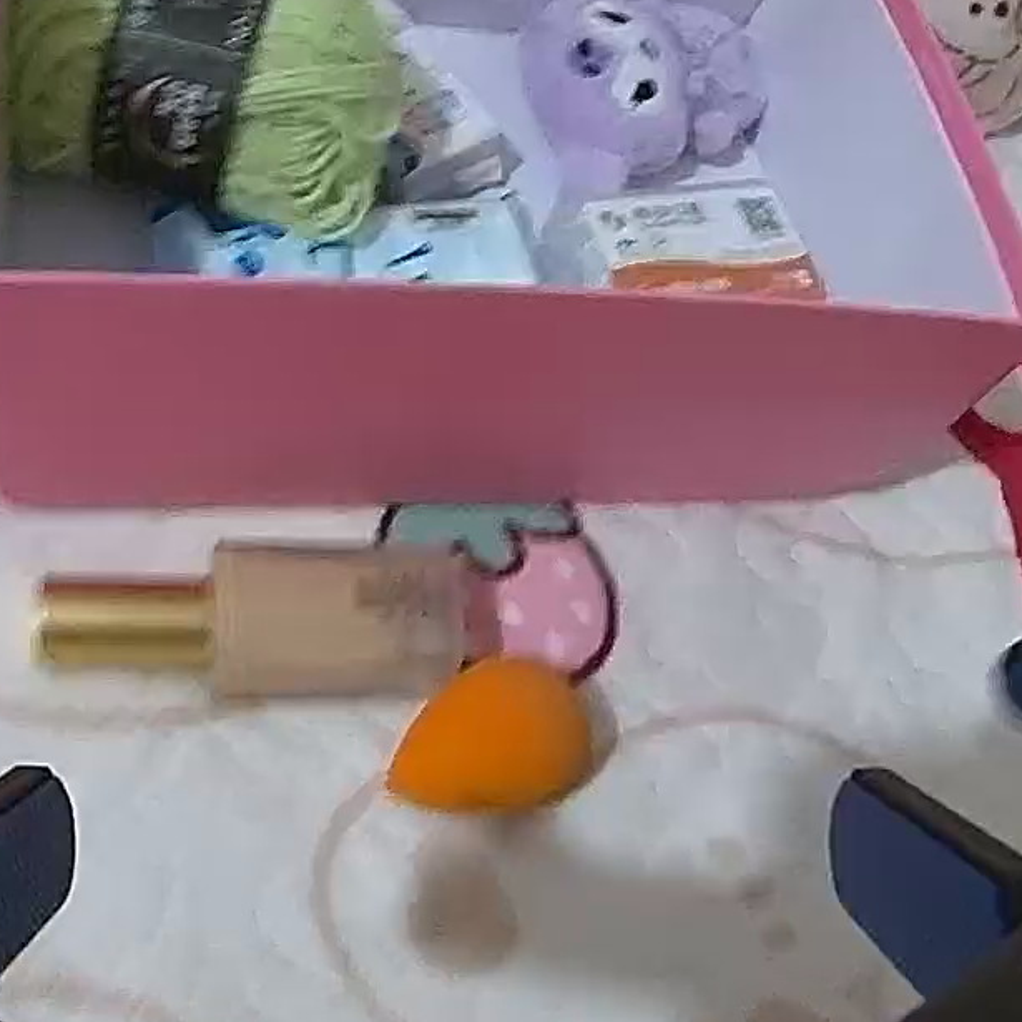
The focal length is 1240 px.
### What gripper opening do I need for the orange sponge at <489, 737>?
0.05 metres

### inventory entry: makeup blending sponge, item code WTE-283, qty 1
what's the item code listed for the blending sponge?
the item code is WTE-283.

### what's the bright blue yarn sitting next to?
the yarn is actually lime green, not blue, and it's next to some small packets.

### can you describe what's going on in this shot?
a pink open container holds a skein of yarn, a purple toy and some small packets. in front of it, a beige bottle and a teardrop-shaped sponge lie on a white fabric surface with a strawberry design. the dark tips of a gripper show at the lower left and right edges.

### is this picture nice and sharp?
no, it's fairly soft and blurry, so the small print on things is hard to read.

